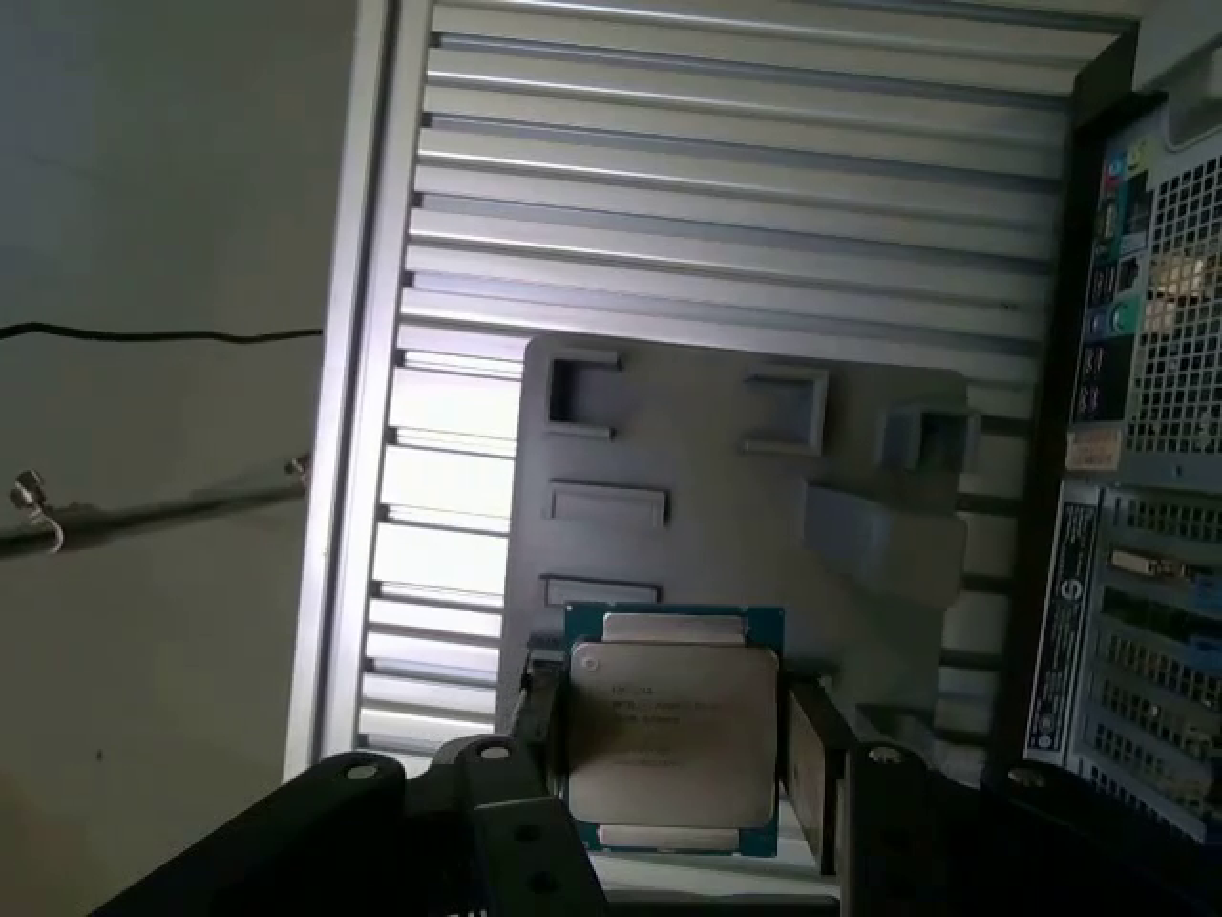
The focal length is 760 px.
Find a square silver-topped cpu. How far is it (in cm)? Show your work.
Position in the image: (673, 725)
Opposite edges: (668, 825), (675, 644)
Apparent size = sqrt((675 - 668)^2 + (825 - 644)^2) = 181 px
Physical size ≈ 3.8 cm
Depth = focal length * physical size / apparent size = 760 * 3.8 / 181 = 16.0 cm
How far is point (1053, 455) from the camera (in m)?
0.357
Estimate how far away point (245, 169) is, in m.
1.233
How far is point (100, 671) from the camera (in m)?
1.272
